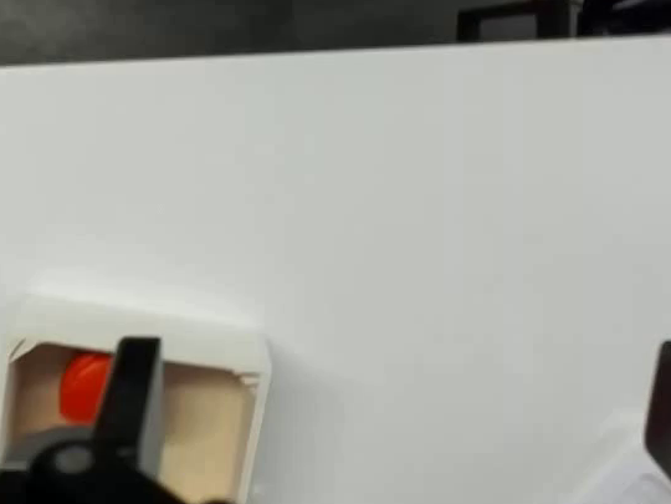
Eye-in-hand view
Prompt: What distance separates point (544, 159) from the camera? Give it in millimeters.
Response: 504 millimetres

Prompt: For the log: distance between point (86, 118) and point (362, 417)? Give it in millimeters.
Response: 225 millimetres

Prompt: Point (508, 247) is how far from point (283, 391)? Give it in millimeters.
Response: 147 millimetres

